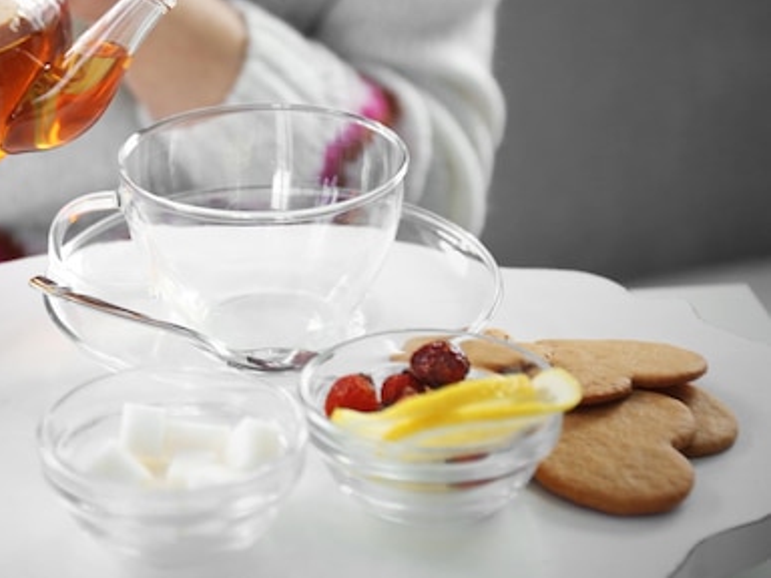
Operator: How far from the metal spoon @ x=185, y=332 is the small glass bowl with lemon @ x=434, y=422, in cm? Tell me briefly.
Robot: Straight-line distance, the small glass bowl with lemon @ x=434, y=422 to the metal spoon @ x=185, y=332: 12.0 cm.
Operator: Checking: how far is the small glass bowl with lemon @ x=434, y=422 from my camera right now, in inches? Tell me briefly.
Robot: Along the camera's viewing axis, the small glass bowl with lemon @ x=434, y=422 is 28.1 in out.
